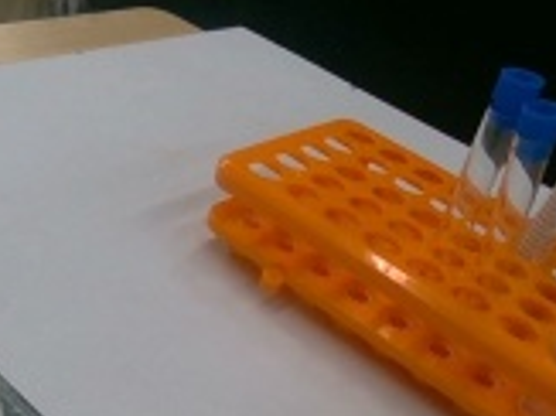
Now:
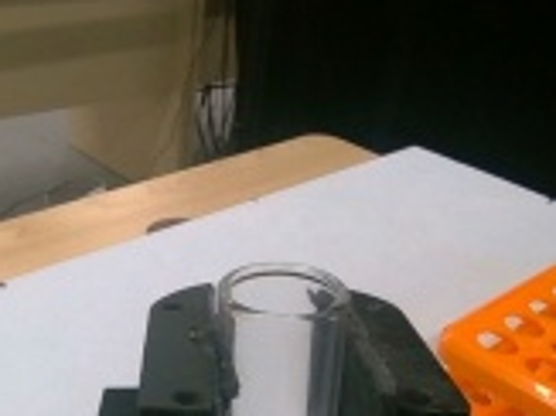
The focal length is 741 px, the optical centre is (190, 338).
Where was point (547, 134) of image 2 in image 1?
[380, 51]
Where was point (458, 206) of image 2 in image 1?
[271, 81]
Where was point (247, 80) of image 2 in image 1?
out of view
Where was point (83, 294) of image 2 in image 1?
out of view
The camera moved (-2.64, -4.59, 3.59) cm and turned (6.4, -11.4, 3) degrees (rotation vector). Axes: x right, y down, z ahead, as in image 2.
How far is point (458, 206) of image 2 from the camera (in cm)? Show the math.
Same point in image 1: (271, 81)
Lens distortion: small
Without the rotation = (271, 81) rotated by (-6.4, 11.4, -3) degrees = (409, 155)
Parallax in y = 155 - 206 = -51 px
Pixels from centre = 155 - 338 = -183 px
Depth = (focal length * move down - pixels from centre * move ahead) / parallax = (741 * (-4.59) - (-183) * 3.59) / (-51) = (-3401.19 - (-656.97)) / (-51) = -2744.22 / (-51) = 53.8 cm
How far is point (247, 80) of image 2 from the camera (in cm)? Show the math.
Same point in image 1: out of view, so can't triangulate
Depth by eye ~ 146.5 cm
